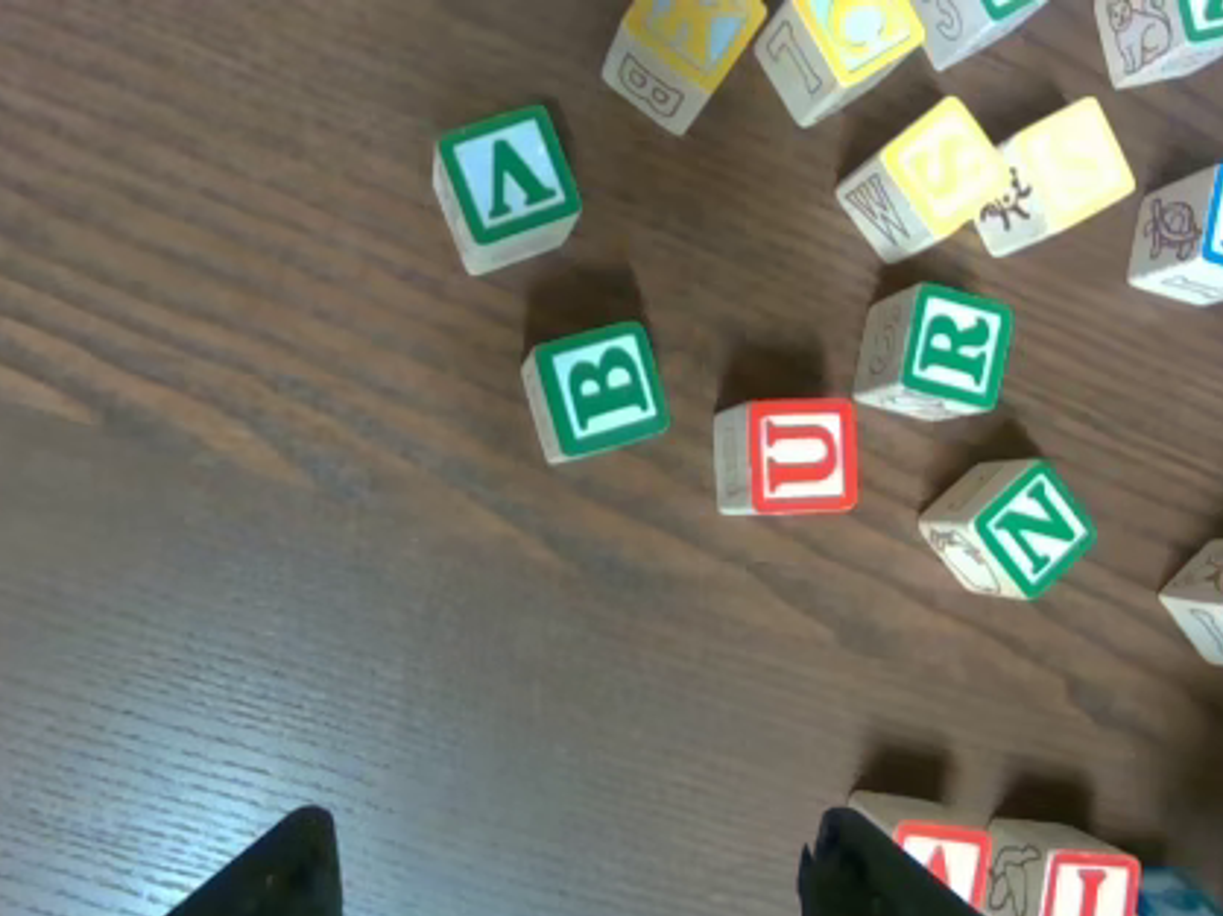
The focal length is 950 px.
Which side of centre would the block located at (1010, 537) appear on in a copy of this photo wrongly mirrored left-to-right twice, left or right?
Right.
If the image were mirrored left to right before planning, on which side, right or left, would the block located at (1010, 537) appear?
Left.
